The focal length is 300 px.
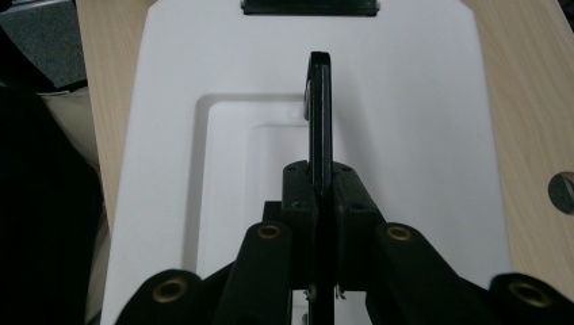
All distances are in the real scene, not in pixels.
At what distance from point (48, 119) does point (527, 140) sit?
2.090 ft

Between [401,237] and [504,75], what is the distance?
0.395 meters

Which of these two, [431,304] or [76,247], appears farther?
[76,247]

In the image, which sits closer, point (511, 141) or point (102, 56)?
point (511, 141)

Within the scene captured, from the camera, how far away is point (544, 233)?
32.7 centimetres

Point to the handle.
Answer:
[321, 115]

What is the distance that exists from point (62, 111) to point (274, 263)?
50.7cm

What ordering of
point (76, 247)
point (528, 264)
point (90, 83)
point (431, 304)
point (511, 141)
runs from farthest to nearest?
point (76, 247) → point (90, 83) → point (511, 141) → point (528, 264) → point (431, 304)

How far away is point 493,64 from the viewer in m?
0.361

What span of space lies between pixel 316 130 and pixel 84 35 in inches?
16.47

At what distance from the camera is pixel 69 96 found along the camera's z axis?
17.77 inches

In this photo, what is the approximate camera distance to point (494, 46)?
0.365m

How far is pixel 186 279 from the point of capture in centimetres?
5.9

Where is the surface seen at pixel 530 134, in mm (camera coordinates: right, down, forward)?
(288, -33, 345)

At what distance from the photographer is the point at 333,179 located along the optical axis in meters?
0.097

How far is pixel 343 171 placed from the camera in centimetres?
10.8

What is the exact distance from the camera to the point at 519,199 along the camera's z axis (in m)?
0.333

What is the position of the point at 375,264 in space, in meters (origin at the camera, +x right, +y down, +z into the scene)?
(0.022, 0.025, 0.072)
